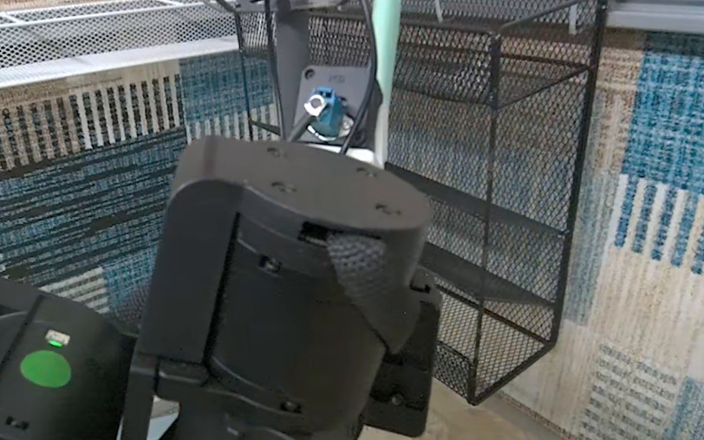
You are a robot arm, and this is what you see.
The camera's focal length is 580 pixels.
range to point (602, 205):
56.4 cm
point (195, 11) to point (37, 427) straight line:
58.3 cm
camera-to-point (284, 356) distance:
14.4 cm
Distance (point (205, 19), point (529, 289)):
43.9 cm
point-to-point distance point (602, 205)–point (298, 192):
47.6 cm
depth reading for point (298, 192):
14.5 cm
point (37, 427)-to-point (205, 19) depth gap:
52.1 cm
